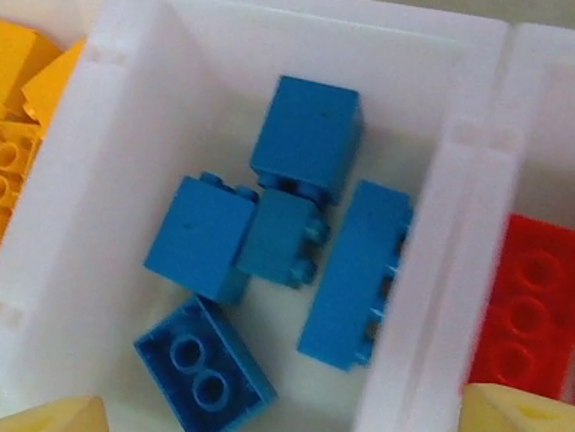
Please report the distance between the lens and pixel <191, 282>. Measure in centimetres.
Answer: 20.4 cm
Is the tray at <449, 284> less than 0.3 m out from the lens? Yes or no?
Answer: Yes
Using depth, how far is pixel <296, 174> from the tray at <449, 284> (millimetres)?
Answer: 79 mm
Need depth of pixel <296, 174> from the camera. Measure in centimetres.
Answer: 20.4 cm
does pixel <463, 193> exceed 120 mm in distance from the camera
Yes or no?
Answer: Yes
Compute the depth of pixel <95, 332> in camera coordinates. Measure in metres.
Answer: 0.204 m
